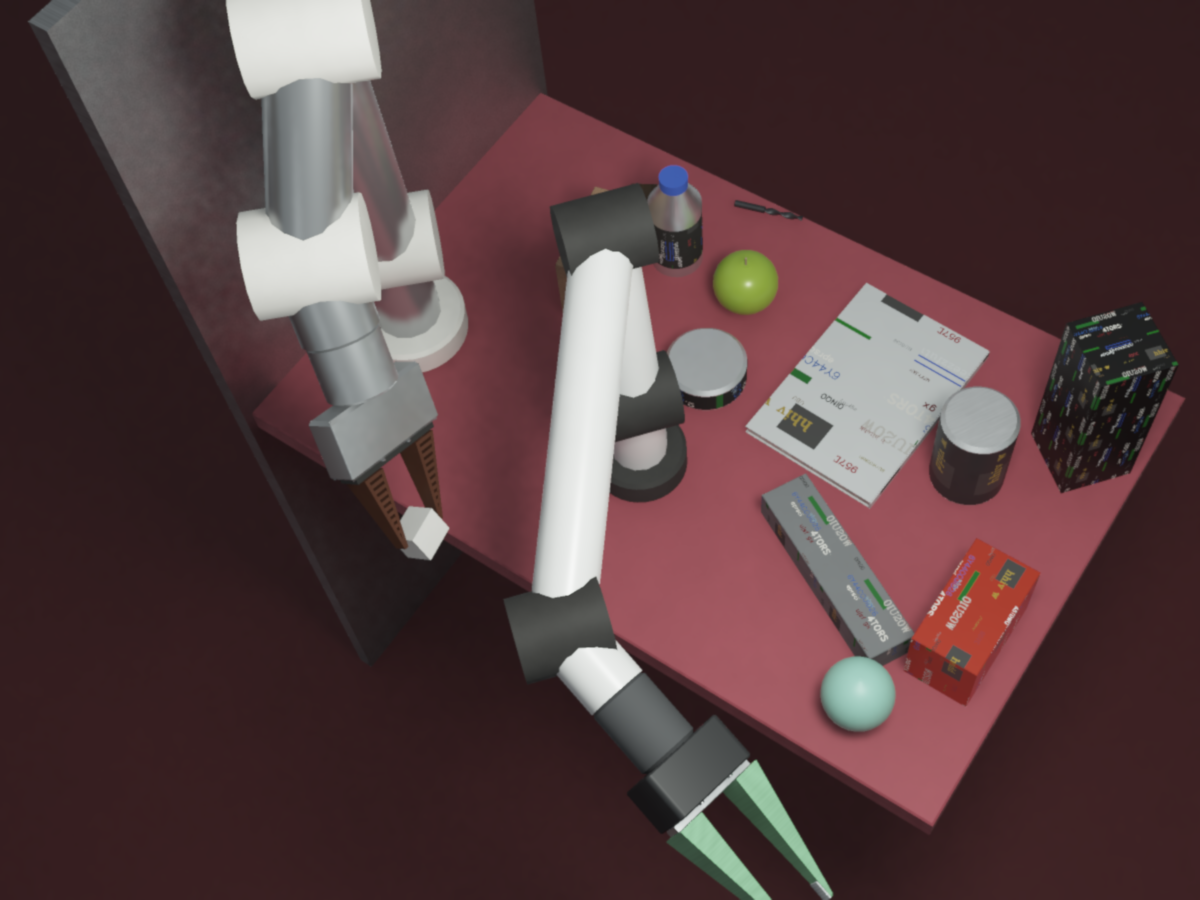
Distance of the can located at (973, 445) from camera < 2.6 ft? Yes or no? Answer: No.
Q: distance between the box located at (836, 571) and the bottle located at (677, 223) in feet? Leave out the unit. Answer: 1.3
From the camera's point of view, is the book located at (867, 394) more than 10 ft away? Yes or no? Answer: No.
